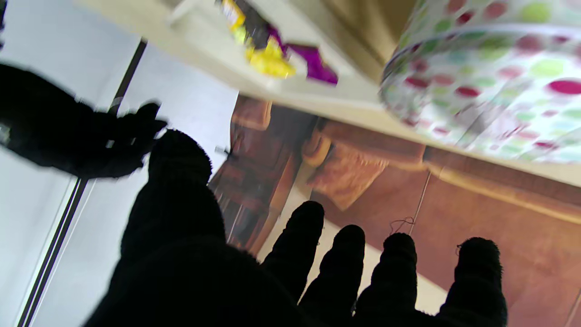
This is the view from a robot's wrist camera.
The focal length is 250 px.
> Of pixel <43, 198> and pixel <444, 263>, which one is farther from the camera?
pixel <43, 198>
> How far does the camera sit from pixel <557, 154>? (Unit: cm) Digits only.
15.3
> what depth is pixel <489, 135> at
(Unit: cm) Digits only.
16.2
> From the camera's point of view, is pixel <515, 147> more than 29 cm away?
no
